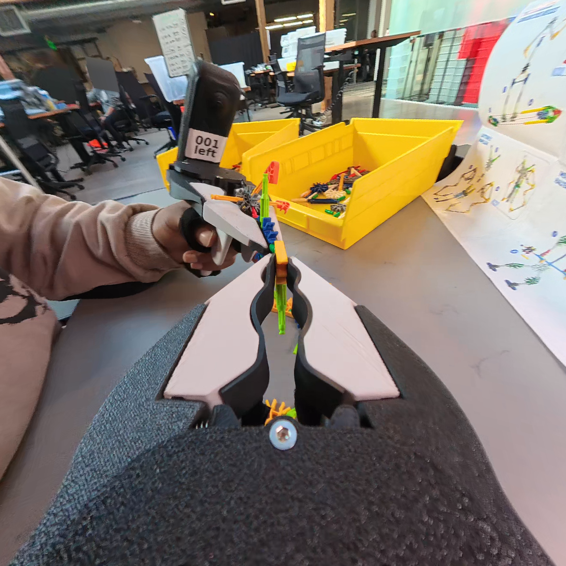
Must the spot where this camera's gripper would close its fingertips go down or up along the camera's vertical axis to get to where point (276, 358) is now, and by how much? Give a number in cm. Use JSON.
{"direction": "down", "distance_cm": 8.8}

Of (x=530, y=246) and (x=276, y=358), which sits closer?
(x=276, y=358)

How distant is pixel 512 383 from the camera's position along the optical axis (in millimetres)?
188

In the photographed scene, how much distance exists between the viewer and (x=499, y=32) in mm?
3132

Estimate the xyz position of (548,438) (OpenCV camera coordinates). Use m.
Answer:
(0.179, 0.105, 0.160)

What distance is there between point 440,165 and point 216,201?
424mm

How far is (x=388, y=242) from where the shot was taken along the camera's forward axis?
344mm

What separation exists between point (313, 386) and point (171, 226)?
256 mm

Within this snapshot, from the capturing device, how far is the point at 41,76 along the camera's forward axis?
3547mm

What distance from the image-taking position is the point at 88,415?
0.214 metres

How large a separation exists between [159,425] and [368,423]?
0.051 meters

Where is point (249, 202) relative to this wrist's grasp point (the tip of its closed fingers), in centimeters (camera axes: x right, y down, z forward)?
(-2.6, -4.8, 3.2)

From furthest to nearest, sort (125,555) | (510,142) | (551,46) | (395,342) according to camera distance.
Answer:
1. (510,142)
2. (551,46)
3. (395,342)
4. (125,555)

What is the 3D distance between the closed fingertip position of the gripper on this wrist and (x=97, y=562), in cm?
13.3

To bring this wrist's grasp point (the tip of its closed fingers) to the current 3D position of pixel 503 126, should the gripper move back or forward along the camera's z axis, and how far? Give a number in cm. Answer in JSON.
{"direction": "forward", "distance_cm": 17.5}

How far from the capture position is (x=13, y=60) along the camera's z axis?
14.971 ft

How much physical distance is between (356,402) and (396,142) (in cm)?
53.7

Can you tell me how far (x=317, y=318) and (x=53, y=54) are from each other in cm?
810.3

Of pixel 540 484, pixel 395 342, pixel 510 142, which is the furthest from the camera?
pixel 510 142

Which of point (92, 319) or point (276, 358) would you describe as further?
point (92, 319)

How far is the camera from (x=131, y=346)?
0.266 m

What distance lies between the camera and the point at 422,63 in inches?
167.55

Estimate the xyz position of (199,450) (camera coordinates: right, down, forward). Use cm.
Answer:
(-1.7, 3.5, 4.9)

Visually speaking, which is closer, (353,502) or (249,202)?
(353,502)

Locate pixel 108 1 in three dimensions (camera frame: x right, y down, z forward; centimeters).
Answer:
(-340.5, -549.5, 463.7)

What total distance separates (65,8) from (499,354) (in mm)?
8126

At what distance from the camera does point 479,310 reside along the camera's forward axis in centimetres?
24.0
